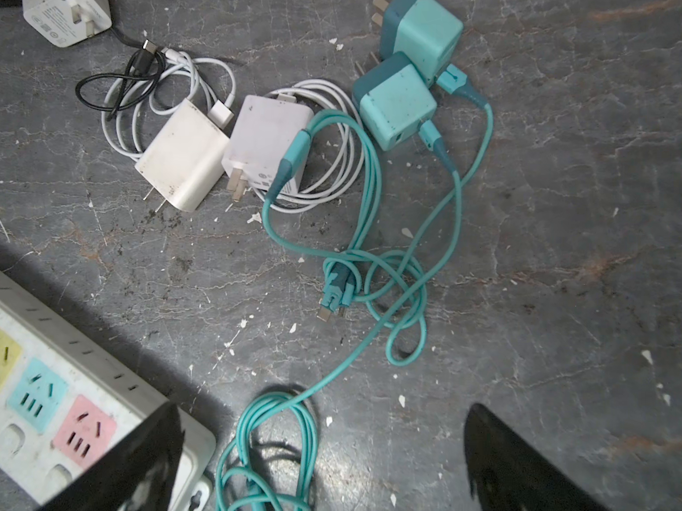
Q1. Which side of the white plug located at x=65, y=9 is its far side from the gripper, left or right, as the camera sees it?
A: right B: left
A1. B

Q2. For someone facing the lens head-on, which arm, left or right, would have to reach across their body to touch the white plug?
A: right B: left
A2. B

Q3. If the white power strip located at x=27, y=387 switched sides relative to the gripper, would it end up on the camera's right?
A: no B: yes
A3. B

Q4. Turning the image 90 degrees clockwise, in which half would the white power strip land, bottom or top?
A: top B: bottom
A4. A

